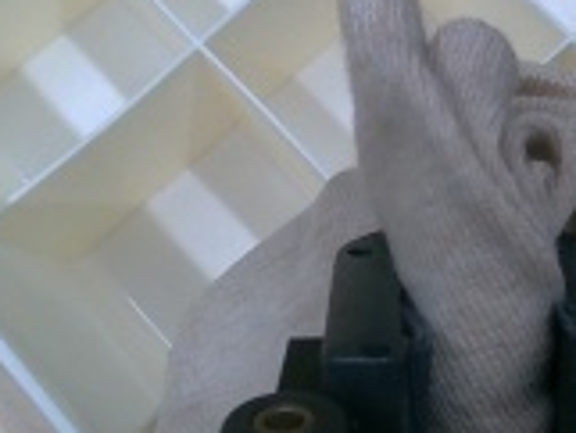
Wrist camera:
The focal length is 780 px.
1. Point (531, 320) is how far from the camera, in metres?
0.079 m
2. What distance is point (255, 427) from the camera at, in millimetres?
68 mm
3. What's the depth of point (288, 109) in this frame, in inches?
8.9 in
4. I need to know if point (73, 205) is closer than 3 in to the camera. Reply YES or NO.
NO
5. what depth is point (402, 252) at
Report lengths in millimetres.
84 mm
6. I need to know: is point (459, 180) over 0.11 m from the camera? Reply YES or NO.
NO
